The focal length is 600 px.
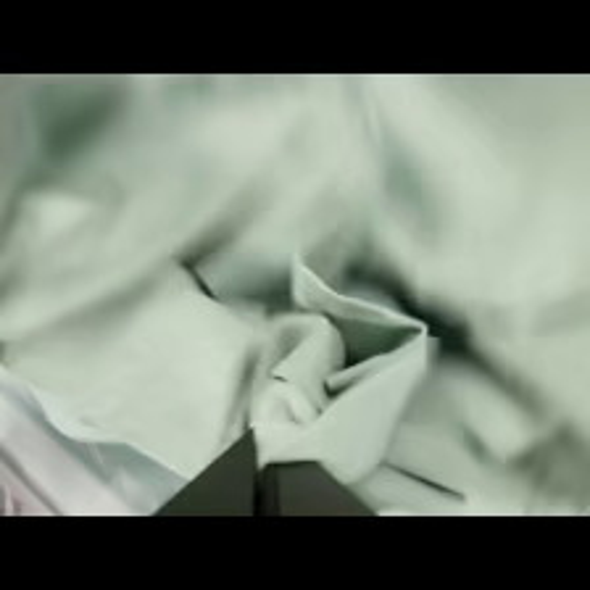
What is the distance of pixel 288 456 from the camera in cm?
16.5

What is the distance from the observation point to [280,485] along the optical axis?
0.496 feet
